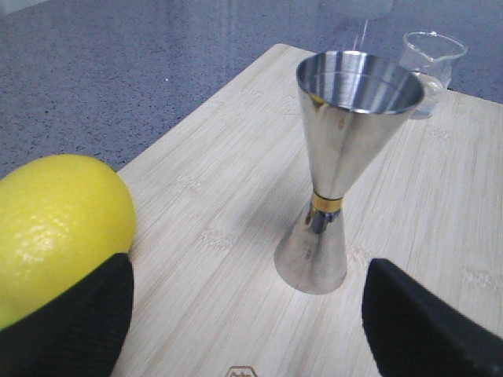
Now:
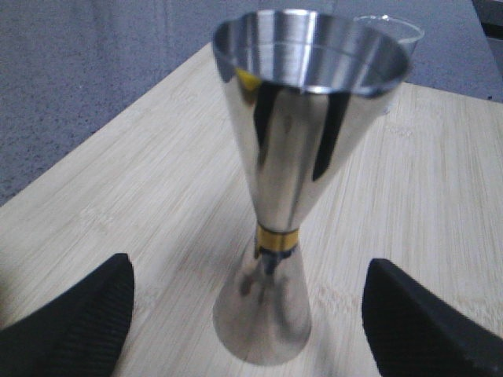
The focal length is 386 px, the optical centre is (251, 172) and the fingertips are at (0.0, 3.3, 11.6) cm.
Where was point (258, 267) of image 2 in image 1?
[311, 223]
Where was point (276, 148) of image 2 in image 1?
[331, 144]
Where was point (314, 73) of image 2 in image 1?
[361, 93]
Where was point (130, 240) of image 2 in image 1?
[213, 201]
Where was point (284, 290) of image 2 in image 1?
[328, 242]
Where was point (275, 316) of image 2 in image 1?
[320, 260]
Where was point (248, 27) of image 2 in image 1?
[319, 61]
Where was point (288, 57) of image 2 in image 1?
[344, 81]
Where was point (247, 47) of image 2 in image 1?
[316, 74]
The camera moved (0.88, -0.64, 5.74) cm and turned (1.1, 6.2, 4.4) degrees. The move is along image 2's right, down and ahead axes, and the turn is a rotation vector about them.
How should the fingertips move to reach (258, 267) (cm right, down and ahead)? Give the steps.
Same point in image 1: (311, 223)
Lens distortion: small
Without the rotation = (311, 223) rotated by (-1.1, -6.2, -4.4) degrees = (273, 227)
Shift in y = 227 - 267 = -40 px
Pixels from centre = 227 - 172 = 55 px
Depth = (focal length * move down - pixels from centre * move ahead) / shift = (386 * (-0.64) - 55 * 5.74) / (-40) = (-247.04 - 315.7) / (-40) = -562.74 / (-40) = 14.1 cm
Right of the camera = (x - centre x) * depth / focal length = (258 - 251) * 14.1 / 386 = 0.3 cm
Down from the camera = (y - centre y) * depth / focal length = (267 - 172) * 14.1 / 386 = 3.5 cm
From the fingertips = (right, down, depth) - fingertips = (0.3, 3.5, 14.1) - (0.0, 3.3, 11.6) = (0.3, 0.2, 2.5) cm
Would closing now pinch that exact spot? no
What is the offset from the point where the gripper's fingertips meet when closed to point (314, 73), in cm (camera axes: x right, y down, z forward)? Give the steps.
Same point in image 1: (361, 93)
Lens distortion: small, but the parallax is too slight for a reliable depth
Depth by eye ≈ 11.2 cm
Right of the camera = (x - centre x) * depth / focal length = (314 - 251) * 11.2 / 386 = 1.8 cm
Down from the camera = (y - centre y) * depth / focal length = (73 - 172) * 11.2 / 386 = -2.9 cm
From the fingertips = (right, down, depth) - fingertips = (1.8, -2.9, 11.2) - (0.0, 3.3, 11.6) = (1.8, -6.2, -0.4) cm
Would closing now pinch that exact spot? no
